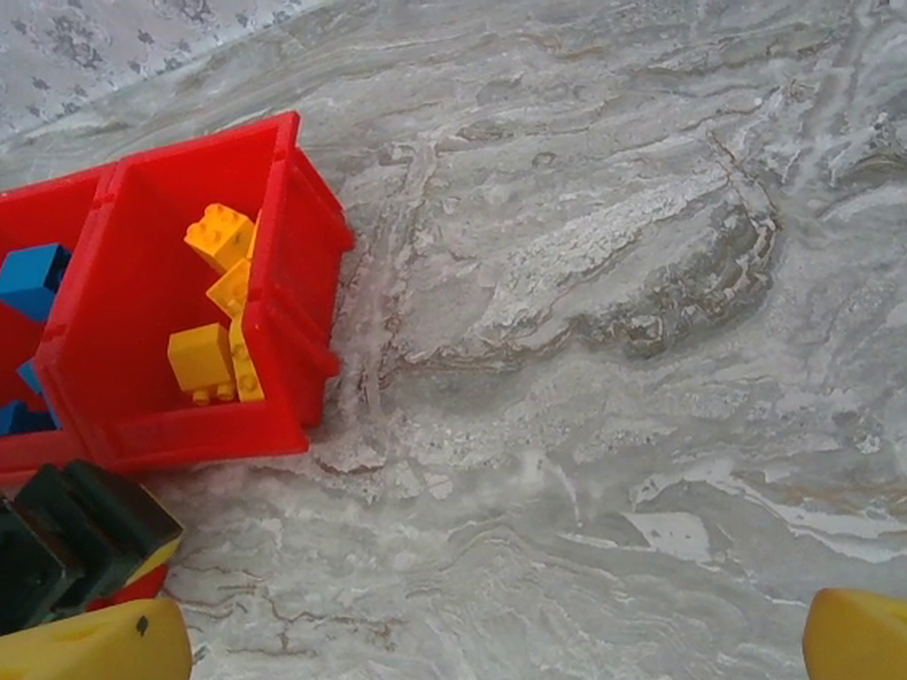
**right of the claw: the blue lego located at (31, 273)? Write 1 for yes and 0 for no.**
0

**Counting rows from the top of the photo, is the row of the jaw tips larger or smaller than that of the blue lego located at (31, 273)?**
larger

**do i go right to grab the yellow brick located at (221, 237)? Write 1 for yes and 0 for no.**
0

